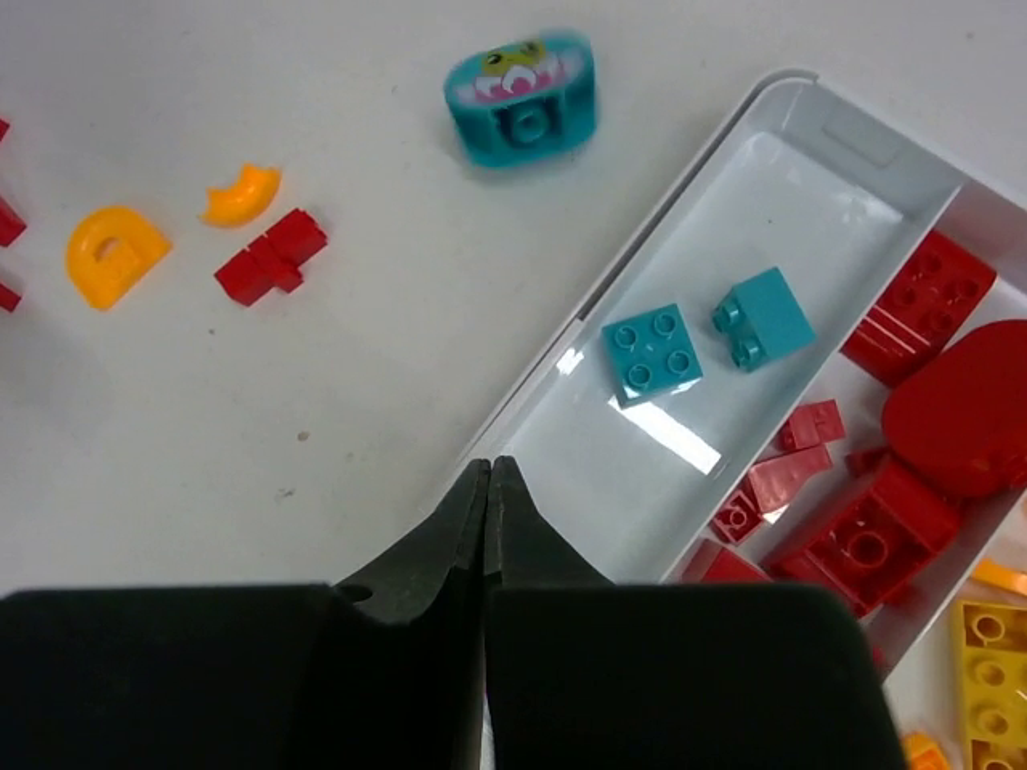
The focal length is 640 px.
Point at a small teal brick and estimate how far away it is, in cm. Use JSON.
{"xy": [650, 352], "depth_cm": 24.8}
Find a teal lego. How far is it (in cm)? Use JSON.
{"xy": [519, 97], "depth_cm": 25.3}
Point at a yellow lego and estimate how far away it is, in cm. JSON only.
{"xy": [989, 629], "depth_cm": 22.4}
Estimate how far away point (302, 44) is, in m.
0.318
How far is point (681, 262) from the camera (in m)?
0.273
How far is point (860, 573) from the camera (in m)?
0.224
